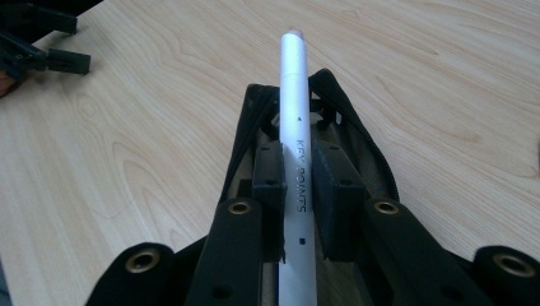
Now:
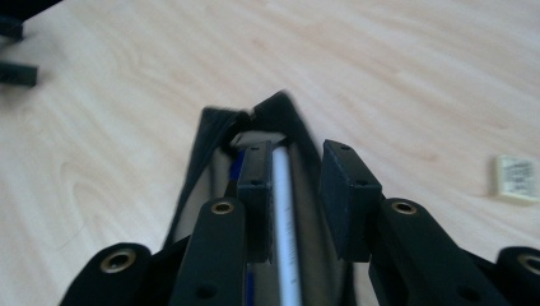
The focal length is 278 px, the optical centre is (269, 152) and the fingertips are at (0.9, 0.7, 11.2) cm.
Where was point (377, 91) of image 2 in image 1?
[416, 73]
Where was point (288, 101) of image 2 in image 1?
[329, 77]
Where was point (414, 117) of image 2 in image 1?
[455, 99]
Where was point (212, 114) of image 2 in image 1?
[257, 90]
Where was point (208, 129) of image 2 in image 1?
[252, 106]
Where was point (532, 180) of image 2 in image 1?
out of view
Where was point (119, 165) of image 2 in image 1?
[163, 144]
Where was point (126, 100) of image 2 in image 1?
[169, 85]
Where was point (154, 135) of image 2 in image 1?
[196, 117]
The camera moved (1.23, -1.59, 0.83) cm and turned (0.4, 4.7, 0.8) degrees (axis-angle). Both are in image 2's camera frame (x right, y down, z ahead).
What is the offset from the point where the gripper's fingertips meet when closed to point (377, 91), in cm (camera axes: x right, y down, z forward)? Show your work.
Match in image 1: (416, 73)
Lens distortion: small
Corrected for the turn = (416, 73) rotated by (-0.4, -4.7, -0.8) degrees = (387, 76)
Parallax in y = 76 - 91 = -15 px
Pixels from centre = 76 - 152 = -76 px
Depth = (focal length * move down - pixels from centre * move ahead) / parallax = (278 * (-1.59) - (-76) * 0.83) / (-15) = (-442.02 - (-63.08)) / (-15) = -378.94 / (-15) = 25.3 cm
Right of the camera = (x - centre x) * depth / focal length = (377 - 269) * 25.3 / 278 = 9.8 cm
Down from the camera = (y - centre y) * depth / focal length = (91 - 152) * 25.3 / 278 = -5.6 cm
Offset = (right, down, depth) - fingertips = (9.8, -5.6, 25.3) - (0.9, 0.7, 11.2) = (8.9, -6.3, 14.1) cm
Between the fingers? no
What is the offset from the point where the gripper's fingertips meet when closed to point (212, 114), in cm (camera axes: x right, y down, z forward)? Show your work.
Match in image 1: (257, 90)
Lens distortion: small
Corrected for the turn = (257, 90) rotated by (-0.4, -4.7, -0.8) degrees = (233, 92)
Parallax in y = 92 - 114 = -22 px
Pixels from centre = 92 - 152 = -60 px
Depth = (focal length * move down - pixels from centre * move ahead) / parallax = (278 * (-1.59) - (-60) * 0.83) / (-22) = (-442.02 - (-49.8)) / (-22) = -392.22 / (-22) = 17.8 cm
Right of the camera = (x - centre x) * depth / focal length = (212 - 269) * 17.8 / 278 = -3.6 cm
Down from the camera = (y - centre y) * depth / focal length = (114 - 152) * 17.8 / 278 = -2.4 cm
Offset = (right, down, depth) - fingertips = (-3.6, -2.4, 17.8) - (0.9, 0.7, 11.2) = (-4.5, -3.1, 6.6) cm
Between the fingers? no
